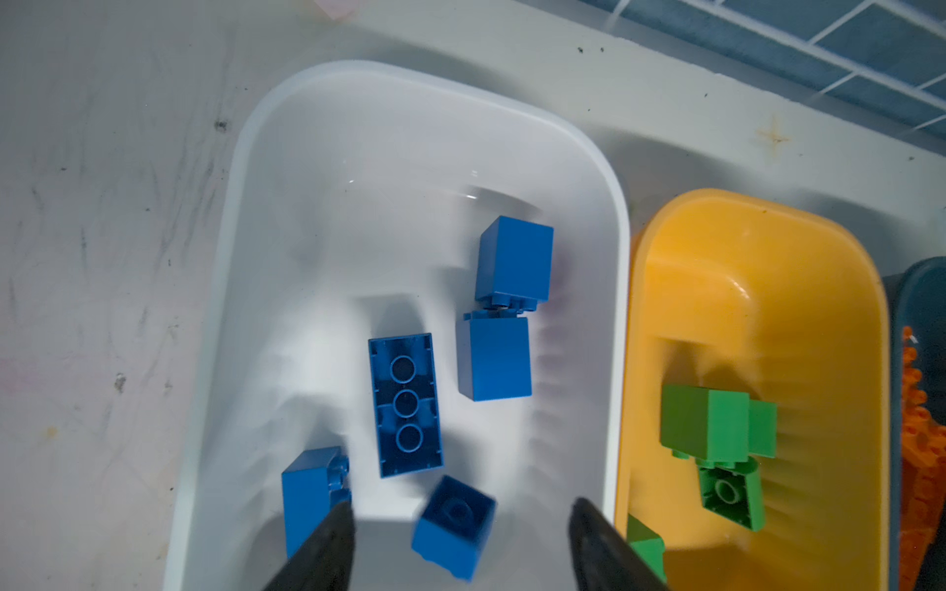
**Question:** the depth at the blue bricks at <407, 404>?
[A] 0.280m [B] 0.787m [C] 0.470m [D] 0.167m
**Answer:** D

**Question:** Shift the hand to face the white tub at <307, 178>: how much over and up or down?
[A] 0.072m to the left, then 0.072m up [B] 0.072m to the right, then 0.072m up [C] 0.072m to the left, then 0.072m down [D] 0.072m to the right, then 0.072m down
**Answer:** A

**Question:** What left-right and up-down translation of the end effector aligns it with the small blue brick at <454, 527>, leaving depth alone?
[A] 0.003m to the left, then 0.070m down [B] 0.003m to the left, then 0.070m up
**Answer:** A

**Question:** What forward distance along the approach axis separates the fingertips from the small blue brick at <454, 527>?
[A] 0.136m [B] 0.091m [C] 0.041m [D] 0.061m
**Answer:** C

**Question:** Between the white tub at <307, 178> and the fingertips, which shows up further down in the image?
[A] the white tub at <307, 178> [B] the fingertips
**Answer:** B

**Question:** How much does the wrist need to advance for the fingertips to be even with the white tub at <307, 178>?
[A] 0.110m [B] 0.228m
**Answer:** A

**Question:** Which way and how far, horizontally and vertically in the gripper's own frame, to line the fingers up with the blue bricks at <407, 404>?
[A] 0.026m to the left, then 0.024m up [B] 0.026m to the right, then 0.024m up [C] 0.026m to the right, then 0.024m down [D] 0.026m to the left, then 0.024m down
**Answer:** D

